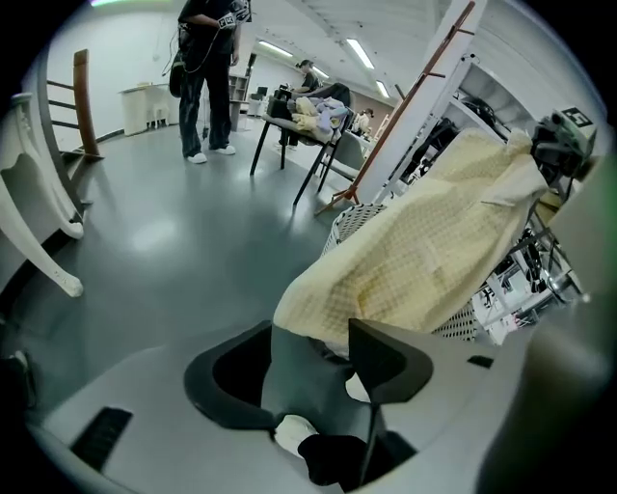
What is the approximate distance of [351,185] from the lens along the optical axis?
0.906 m

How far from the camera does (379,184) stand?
1051 mm

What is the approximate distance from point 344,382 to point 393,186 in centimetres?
138.0

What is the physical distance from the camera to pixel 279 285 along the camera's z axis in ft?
1.905

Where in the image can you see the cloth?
(424, 260)

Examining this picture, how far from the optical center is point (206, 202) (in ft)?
2.342

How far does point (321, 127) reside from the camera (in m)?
0.580

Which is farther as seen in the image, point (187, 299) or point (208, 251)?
point (208, 251)

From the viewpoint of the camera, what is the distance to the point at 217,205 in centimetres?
72.2

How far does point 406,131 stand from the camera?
2.383 ft

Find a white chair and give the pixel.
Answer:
(42, 181)

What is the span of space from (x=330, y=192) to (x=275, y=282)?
1000 millimetres

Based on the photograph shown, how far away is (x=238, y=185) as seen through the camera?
898 millimetres

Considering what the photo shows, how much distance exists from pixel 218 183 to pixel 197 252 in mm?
566

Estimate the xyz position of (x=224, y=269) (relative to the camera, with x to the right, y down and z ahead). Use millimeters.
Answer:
(-340, 85, 535)

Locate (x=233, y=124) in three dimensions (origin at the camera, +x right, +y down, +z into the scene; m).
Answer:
(-1.697, -2.810, 2.494)

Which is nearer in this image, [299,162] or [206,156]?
[206,156]

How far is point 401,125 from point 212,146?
5.428 feet

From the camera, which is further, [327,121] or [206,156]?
[206,156]
